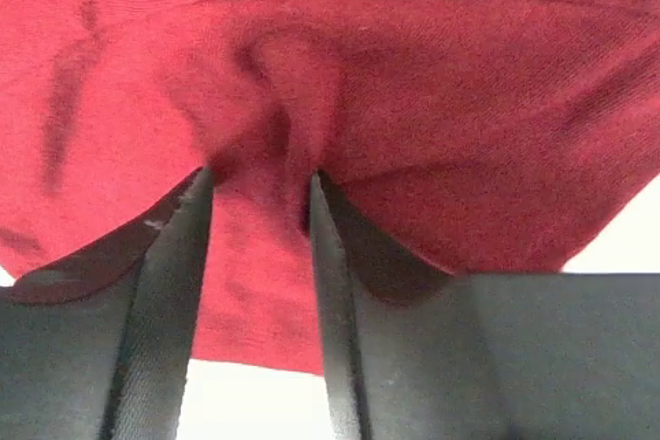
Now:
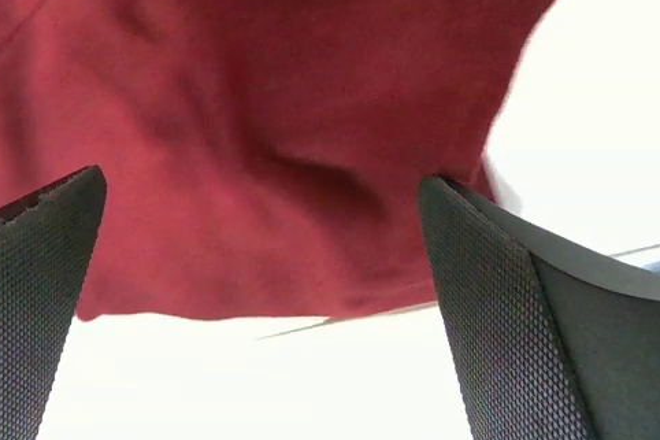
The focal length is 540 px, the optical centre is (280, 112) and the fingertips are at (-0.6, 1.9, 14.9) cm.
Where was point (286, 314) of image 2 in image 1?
[281, 366]
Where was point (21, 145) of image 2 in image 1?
[55, 150]
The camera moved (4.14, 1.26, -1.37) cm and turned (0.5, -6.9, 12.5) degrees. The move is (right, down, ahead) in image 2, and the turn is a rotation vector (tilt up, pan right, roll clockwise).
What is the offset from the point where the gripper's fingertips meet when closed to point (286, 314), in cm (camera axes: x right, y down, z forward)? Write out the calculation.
Match in image 1: (281, 366)
Lens distortion: small
With the camera's turn undone = (281, 366) rotated by (-0.5, 6.9, -12.5) degrees = (403, 362)
Shift in x = 403 − 286 = 117 px
Pixels from centre = 403 − 280 = 123 px
Depth = (focal length × move right − pixels from centre × move ahead) ÷ shift = (540 × 4.14 − 123 × (-1.37)) ÷ 117 = (2235.6 − (-168.51)) ÷ 117 = 2404.11 ÷ 117 = 20.5 cm
Right of the camera = (x − centre x) × depth ÷ focal length = (286 − 280) × 20.5 ÷ 540 = 0.2 cm
Down from the camera = (y − centre y) × depth ÷ focal length = (314 − 112) × 20.5 ÷ 540 = 7.7 cm
Offset = (right, down, depth) − fingertips = (0.2, 7.7, 20.5) − (-0.6, 1.9, 14.9) = (0.8, 5.8, 5.6) cm
Between the fingers? no
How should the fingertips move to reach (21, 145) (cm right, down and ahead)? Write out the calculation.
Match in image 1: (55, 150)
Lens distortion: small
With the camera's turn undone = (55, 150) rotated by (-0.5, 6.9, -12.5) degrees = (141, 192)
Shift in x = 141 − 21 = 120 px
Pixels from centre = 141 − 280 = -139 px
Depth = (focal length × move right − pixels from centre × move ahead) ÷ shift = (540 × 4.14 − (-139) × (-1.37)) ÷ 120 = (2235.6 − 190.43) ÷ 120 = 2045.17 ÷ 120 = 17.0 cm
Right of the camera = (x − centre x) × depth ÷ focal length = (21 − 280) × 17.0 ÷ 540 = -8.2 cm
Down from the camera = (y − centre y) × depth ÷ focal length = (145 − 112) × 17.0 ÷ 540 = 1.0 cm
Offset = (right, down, depth) − fingertips = (-8.2, 1.0, 17.0) − (-0.6, 1.9, 14.9) = (-7.6, -0.9, 2.1) cm
Between the fingers? no
